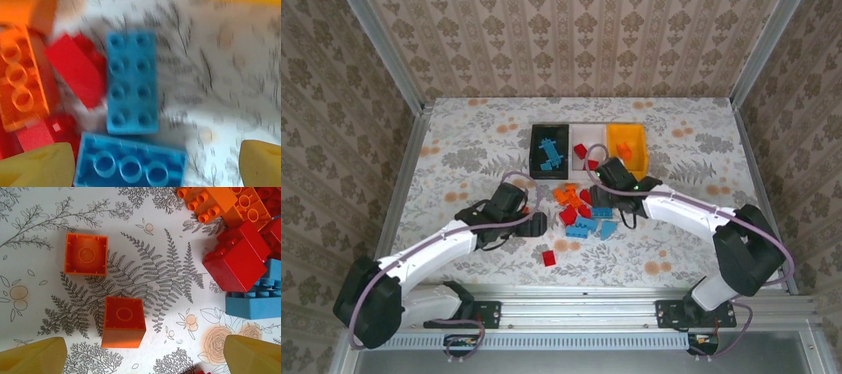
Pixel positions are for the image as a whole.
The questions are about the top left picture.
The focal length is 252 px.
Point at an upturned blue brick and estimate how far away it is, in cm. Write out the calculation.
Location: (132, 168)
Opposite edges: (78, 157), (184, 179)
Span in the image = sqrt((184 - 78)^2 + (179 - 157)^2) = 108 px
True span: about 6.3 cm
Depth = focal length * true span / span in the image = 252 * 6.3 / 108 = 14.7 cm
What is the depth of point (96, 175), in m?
0.151
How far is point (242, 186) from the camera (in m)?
0.162
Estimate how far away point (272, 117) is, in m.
0.166
